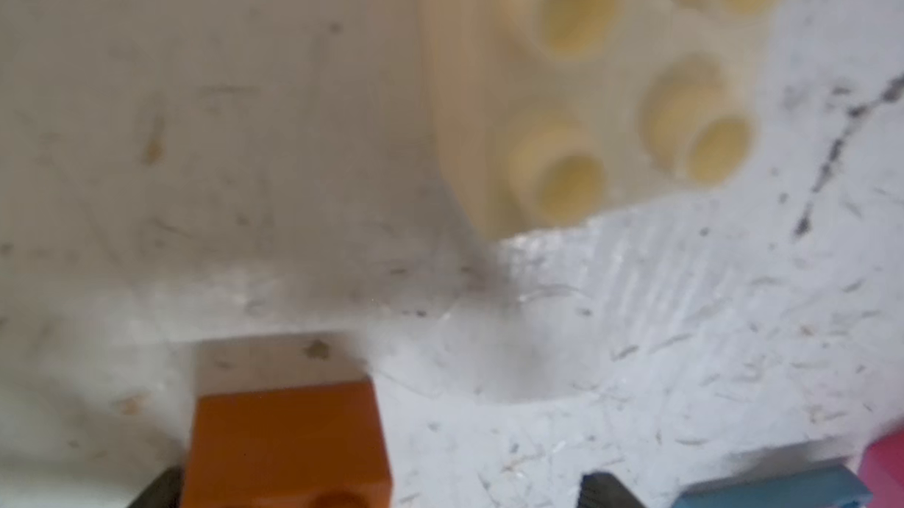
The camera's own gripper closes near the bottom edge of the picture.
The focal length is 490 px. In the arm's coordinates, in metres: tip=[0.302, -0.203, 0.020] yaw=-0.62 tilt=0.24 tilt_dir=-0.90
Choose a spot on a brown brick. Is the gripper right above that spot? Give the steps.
Brown brick: pixel (289, 505)
Going straight down, the gripper lands at: (388, 498)
Gap right in the picture ≈ -0.018 m
Gap up in the picture ≈ 0.018 m
Picture right, in the arm's axes = (cos(yaw), sin(yaw)) = (cos(-0.62), sin(-0.62)) = (0.814, -0.581)
Picture up, in the arm's axes = (-sin(yaw), cos(yaw)) = (0.581, 0.814)
Move = gap right * picture right + gap up * picture up = -0.018 * (0.814, -0.581) + 0.018 * (0.581, 0.814) = (-0.004, 0.025) m
Goal = tip + move = (0.302, -0.203) + (-0.004, 0.025) = (0.298, -0.178) m
Distance to move = sqrt((-0.004)^2 + 0.025^2) = 0.025 m
Lined up (within 0.02 m)? 0.025 >= 0.02, so no
